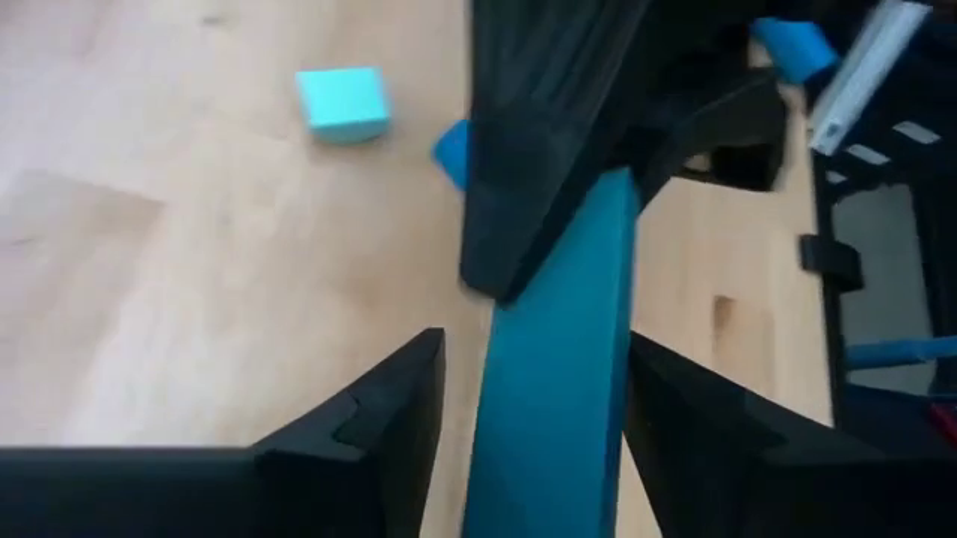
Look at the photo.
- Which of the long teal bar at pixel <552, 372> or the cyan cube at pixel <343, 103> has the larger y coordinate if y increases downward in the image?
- the long teal bar
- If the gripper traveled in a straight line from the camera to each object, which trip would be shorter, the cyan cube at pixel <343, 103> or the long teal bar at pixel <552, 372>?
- the long teal bar
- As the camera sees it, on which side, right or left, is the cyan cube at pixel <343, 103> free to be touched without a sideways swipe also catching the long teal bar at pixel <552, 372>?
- left
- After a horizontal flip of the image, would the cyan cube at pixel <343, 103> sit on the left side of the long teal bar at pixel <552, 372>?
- no
